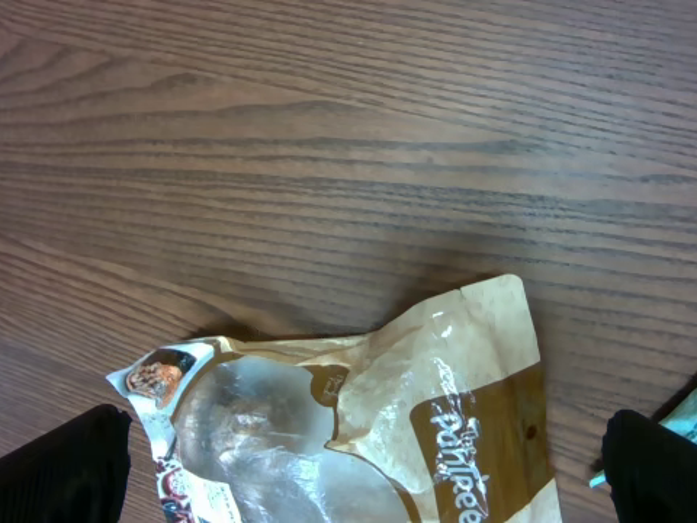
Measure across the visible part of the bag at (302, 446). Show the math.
True size ~ 20.4 cm
Edges: (158, 476), (544, 396)
Size in the image = sqrt((544 - 158)**2 + (476 - 396)**2) = 394 px
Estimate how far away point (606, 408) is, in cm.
23.1
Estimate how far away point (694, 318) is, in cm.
21.9
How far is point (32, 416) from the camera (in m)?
0.307
